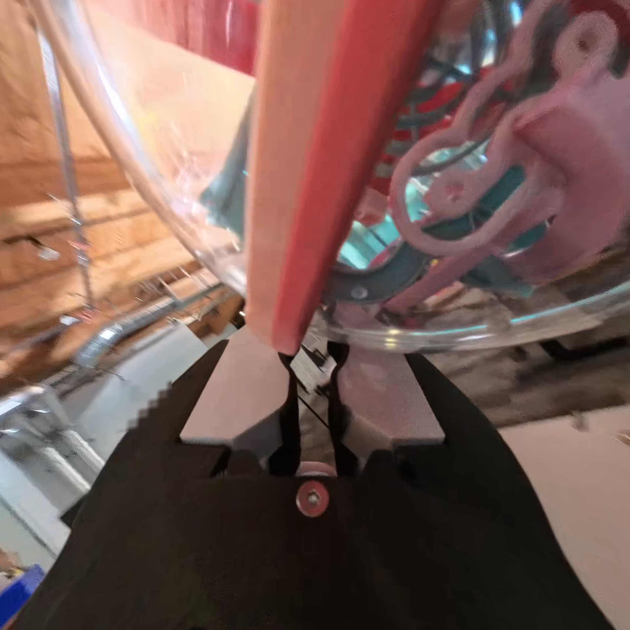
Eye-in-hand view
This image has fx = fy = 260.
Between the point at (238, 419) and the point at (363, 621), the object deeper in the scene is the point at (238, 419).
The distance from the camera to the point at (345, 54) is 2.7 cm.
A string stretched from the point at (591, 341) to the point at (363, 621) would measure 226.6 cm.
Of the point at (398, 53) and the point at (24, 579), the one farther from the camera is the point at (24, 579).
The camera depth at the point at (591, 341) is 158.4 cm.
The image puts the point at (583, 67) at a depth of 3.3 cm.
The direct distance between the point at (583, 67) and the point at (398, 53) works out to 2.6 cm.
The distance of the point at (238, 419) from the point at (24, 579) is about 193.6 cm.
